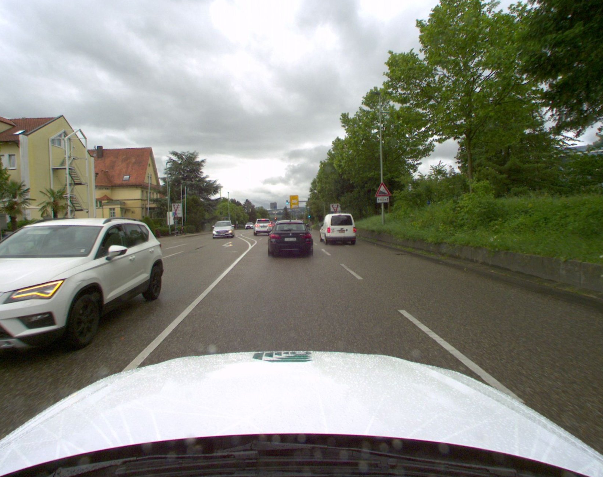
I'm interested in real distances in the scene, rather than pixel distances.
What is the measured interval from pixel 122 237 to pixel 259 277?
3.71 meters

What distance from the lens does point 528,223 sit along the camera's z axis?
10.1 meters

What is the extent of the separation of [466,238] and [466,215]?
3.63 feet

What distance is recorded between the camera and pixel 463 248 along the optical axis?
1190cm

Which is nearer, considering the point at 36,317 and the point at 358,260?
the point at 36,317

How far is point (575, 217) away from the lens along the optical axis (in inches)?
362

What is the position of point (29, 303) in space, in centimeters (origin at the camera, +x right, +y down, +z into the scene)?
(-296, 69, 373)

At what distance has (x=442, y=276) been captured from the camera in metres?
9.48

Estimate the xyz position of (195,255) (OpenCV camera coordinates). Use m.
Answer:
(-4.67, 0.70, 15.30)

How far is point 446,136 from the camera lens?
53.3 ft

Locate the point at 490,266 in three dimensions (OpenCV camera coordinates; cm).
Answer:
(512, 73, 1028)

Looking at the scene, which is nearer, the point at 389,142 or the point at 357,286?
the point at 357,286

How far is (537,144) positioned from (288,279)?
38.6 meters

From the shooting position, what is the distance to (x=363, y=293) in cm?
731

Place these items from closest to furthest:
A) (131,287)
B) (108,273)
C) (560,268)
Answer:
(108,273) < (131,287) < (560,268)

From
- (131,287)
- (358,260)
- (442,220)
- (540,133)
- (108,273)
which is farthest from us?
(540,133)

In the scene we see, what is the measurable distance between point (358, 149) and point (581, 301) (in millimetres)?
21266

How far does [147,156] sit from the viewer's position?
67.3m

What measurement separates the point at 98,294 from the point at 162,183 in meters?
60.9

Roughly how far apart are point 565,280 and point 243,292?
657 cm

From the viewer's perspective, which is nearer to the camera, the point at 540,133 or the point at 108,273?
the point at 108,273

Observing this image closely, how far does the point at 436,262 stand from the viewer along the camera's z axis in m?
12.5

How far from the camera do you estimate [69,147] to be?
41.4m
